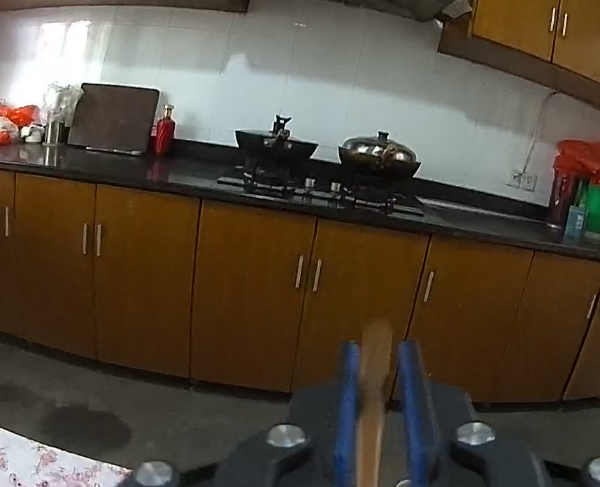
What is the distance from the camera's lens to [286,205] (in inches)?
53.65

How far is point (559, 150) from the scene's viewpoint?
182.4 centimetres

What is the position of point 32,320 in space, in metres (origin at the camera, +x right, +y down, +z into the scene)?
(-1.095, 0.295, 1.470)

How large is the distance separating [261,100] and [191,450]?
1.428 m

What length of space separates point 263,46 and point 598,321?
190.0 centimetres

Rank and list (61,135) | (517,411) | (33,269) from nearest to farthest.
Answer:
(33,269)
(517,411)
(61,135)

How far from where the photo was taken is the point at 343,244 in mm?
1395

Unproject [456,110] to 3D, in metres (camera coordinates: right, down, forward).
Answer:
(0.713, -0.630, 1.837)

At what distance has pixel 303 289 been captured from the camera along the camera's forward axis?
4.693 ft

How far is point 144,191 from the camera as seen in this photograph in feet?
4.431

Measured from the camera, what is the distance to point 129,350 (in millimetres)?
1494

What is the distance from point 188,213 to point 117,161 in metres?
0.472

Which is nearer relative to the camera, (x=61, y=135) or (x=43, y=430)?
(x=43, y=430)

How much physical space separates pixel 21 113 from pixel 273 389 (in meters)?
1.764

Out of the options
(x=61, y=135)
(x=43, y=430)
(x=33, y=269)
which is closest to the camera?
(x=43, y=430)

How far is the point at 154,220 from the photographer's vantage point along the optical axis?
4.507ft

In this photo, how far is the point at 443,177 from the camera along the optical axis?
1.911m

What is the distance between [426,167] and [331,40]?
0.736m

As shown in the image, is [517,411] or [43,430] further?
[517,411]

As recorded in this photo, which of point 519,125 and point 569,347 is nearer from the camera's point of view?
point 569,347

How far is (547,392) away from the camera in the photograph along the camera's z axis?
5.109 feet

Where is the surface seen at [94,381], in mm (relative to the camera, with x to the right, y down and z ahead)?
(-817, 518, 1475)

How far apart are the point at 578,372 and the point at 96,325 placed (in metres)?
1.995
